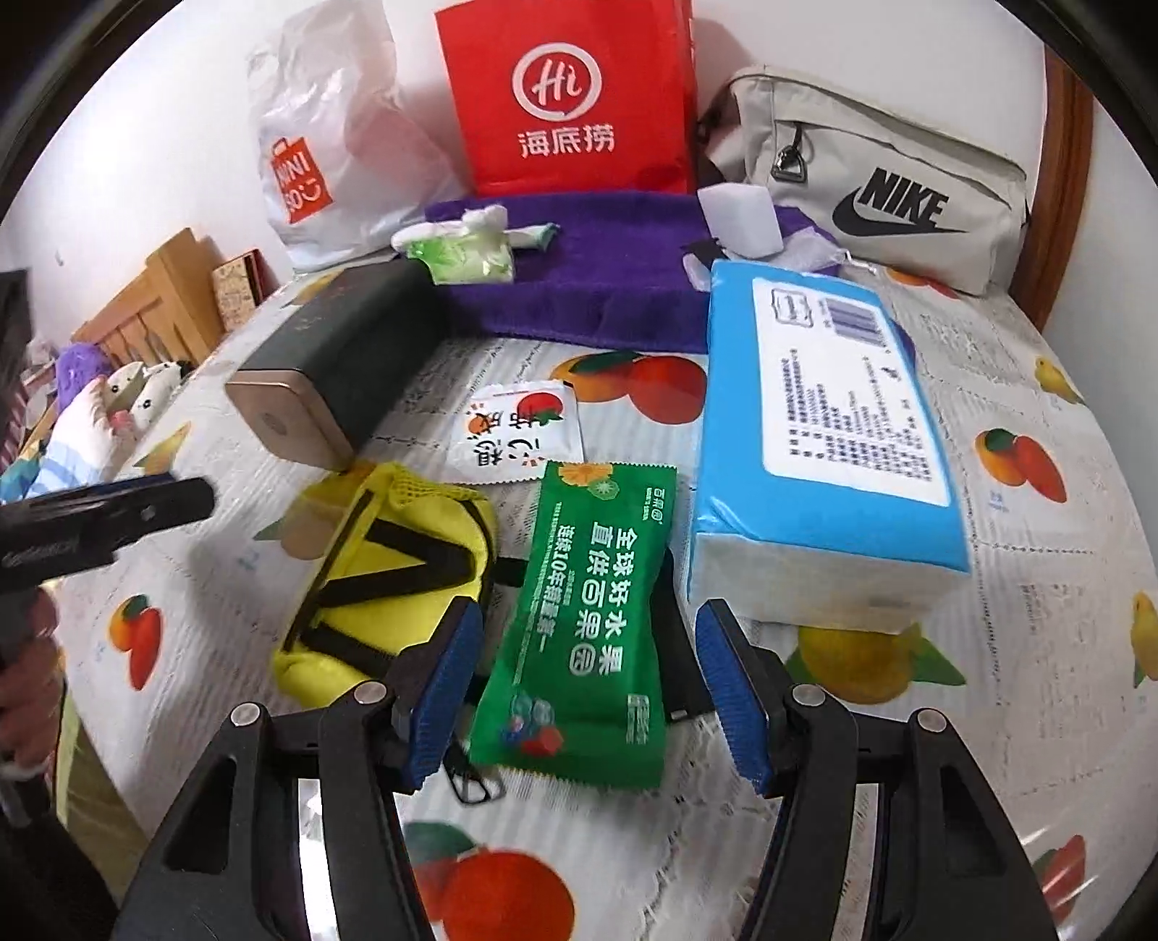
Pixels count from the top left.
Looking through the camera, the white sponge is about ten inches away.
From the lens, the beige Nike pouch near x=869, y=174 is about ten inches away.
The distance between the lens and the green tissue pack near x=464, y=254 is eleven inches.
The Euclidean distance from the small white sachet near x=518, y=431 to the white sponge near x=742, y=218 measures eight inches.
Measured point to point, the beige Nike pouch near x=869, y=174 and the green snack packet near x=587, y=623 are seventeen inches apart.
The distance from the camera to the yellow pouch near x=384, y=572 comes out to six inches.
